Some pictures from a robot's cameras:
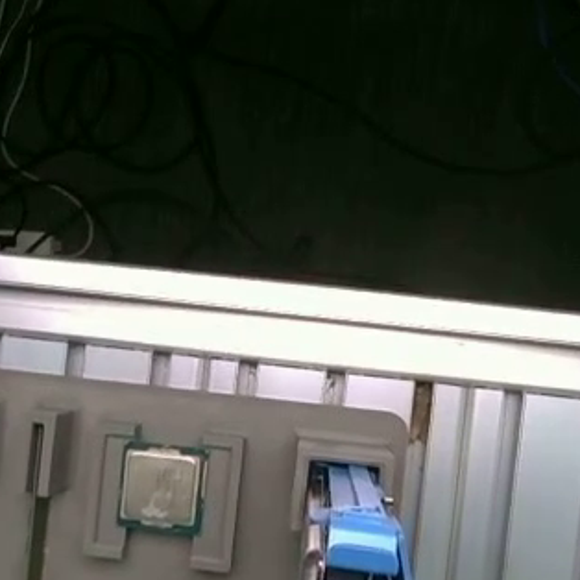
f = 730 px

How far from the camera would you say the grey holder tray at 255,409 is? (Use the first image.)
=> approximately 0.324 m
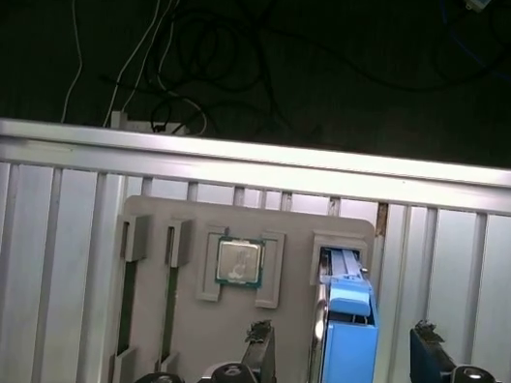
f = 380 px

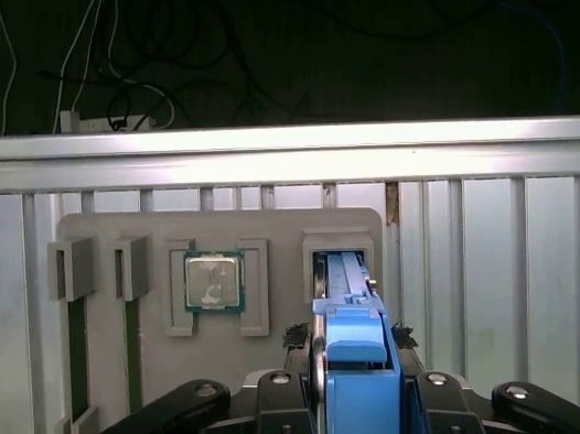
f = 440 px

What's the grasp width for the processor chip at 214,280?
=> approximately 0.036 m
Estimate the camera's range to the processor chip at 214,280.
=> approximately 0.262 m
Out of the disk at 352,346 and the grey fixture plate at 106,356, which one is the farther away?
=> the grey fixture plate
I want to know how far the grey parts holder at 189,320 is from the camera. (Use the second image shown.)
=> approximately 0.313 m
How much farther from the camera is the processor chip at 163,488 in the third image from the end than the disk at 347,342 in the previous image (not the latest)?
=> 0.157 m
